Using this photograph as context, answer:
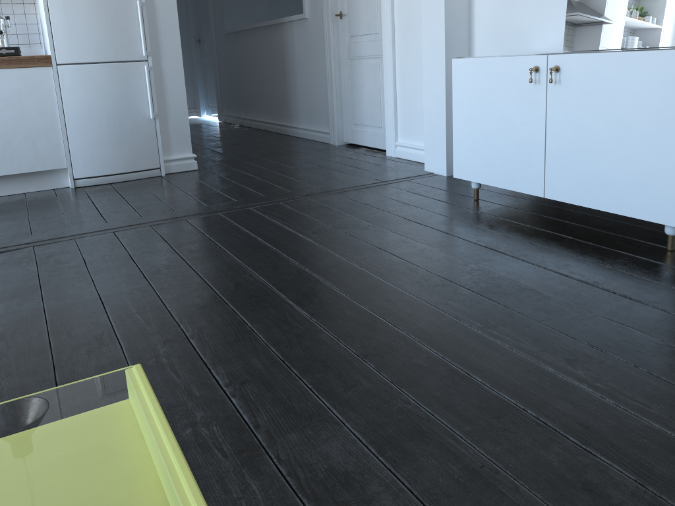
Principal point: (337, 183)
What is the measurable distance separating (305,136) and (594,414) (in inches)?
186

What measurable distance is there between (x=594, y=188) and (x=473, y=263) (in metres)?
0.61

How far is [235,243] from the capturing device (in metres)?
2.51

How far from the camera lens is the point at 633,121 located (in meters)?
2.12

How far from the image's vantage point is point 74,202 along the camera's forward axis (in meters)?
3.47

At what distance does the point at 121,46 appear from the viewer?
390 centimetres

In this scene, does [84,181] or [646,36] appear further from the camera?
[84,181]

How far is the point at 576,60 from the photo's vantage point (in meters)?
2.29

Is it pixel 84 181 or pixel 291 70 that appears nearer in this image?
pixel 84 181

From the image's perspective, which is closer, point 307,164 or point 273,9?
point 307,164

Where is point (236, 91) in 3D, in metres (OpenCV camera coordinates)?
(-1.28, -1.17, 7.37)

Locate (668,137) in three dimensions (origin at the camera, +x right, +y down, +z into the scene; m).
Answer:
(1.15, -0.16, 2.01)

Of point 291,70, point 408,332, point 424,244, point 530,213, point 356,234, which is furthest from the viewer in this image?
point 291,70

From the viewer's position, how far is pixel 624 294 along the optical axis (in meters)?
1.79

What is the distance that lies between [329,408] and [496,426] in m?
0.36

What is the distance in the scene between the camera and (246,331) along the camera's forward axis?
168 centimetres

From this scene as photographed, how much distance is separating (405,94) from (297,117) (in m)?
1.90

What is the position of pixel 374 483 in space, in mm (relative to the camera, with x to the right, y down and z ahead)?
(68, 544, 1055)

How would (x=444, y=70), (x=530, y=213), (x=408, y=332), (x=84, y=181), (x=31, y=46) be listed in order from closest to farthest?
(x=408, y=332)
(x=530, y=213)
(x=444, y=70)
(x=84, y=181)
(x=31, y=46)

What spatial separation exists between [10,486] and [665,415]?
9.07 meters

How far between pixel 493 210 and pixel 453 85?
0.66 metres

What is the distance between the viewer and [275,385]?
1391mm

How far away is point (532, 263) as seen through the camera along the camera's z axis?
210cm
